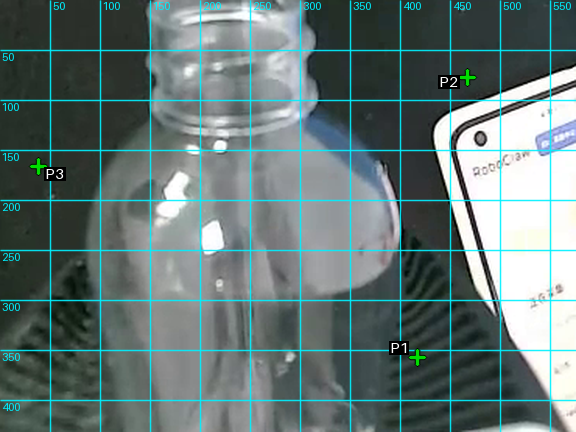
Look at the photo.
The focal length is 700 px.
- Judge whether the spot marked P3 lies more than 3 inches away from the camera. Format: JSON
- {"result": true}
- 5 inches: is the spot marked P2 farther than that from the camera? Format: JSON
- {"result": true}
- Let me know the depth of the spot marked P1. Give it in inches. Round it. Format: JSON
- {"result_in": 4}
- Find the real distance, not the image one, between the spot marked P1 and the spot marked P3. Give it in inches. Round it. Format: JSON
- {"result_in": 5}
